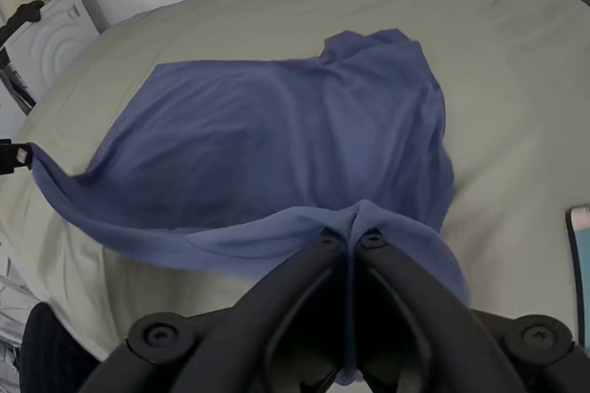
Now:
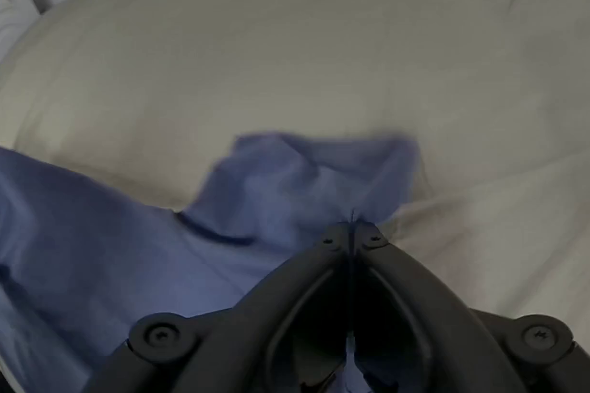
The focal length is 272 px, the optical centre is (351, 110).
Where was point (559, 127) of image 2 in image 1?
[519, 70]
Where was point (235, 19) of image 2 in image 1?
[307, 25]
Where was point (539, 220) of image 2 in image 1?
[505, 114]
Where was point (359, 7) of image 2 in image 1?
[390, 15]
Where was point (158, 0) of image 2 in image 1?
[236, 15]
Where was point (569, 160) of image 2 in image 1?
[525, 86]
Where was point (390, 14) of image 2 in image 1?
[410, 17]
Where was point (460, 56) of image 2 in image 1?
[455, 37]
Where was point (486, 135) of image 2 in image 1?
[469, 74]
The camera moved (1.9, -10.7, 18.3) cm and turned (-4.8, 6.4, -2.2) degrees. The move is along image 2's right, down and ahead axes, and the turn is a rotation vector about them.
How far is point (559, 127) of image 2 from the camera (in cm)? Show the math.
In image 1: (519, 70)
Lens distortion: too large to triangulate
Estimated depth ≈ 22.7 cm
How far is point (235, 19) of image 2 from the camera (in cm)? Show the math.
In image 1: (307, 25)
Lens distortion: too large to triangulate
Estimated depth ≈ 36.9 cm
